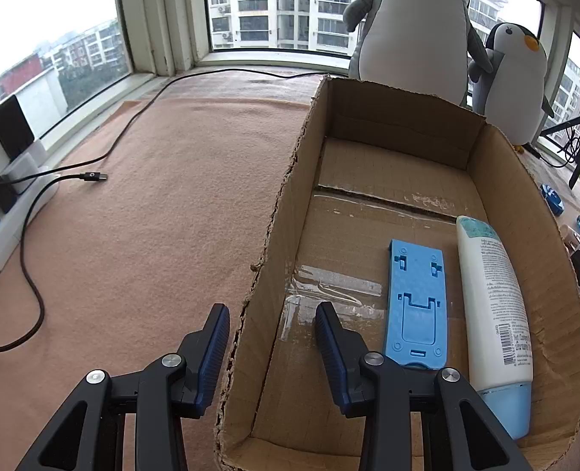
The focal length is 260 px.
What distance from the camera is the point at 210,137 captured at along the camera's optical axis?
0.24m

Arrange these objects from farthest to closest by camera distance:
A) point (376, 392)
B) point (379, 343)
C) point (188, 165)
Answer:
point (188, 165)
point (379, 343)
point (376, 392)

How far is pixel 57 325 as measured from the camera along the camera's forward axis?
11.5 cm

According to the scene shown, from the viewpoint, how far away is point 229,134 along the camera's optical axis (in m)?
0.24

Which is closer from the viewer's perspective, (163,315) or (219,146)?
(163,315)

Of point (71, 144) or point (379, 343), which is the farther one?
point (71, 144)

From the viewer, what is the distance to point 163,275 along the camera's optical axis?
0.15m

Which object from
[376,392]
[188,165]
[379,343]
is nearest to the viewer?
[376,392]

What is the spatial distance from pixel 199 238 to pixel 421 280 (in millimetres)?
139

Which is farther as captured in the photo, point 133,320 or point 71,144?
point 71,144

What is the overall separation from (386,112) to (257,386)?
22.9 cm

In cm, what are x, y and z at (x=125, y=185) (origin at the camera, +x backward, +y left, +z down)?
(-19.6, 14.4, -4.5)

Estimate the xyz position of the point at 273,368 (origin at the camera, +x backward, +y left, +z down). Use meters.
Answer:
(-0.112, 0.007, 0.062)

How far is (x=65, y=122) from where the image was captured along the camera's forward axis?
0.25m

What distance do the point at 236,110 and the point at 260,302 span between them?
26.2 cm

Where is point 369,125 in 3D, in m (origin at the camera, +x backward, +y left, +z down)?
(-0.220, -0.074, -0.101)

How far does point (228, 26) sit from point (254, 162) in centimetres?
39.3

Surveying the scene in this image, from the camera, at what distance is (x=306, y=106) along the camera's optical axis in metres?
0.29

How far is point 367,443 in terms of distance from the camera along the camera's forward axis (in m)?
0.05

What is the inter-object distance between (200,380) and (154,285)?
9.3 cm

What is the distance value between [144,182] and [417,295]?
0.22 m

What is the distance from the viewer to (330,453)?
88 millimetres

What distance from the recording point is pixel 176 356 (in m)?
0.07
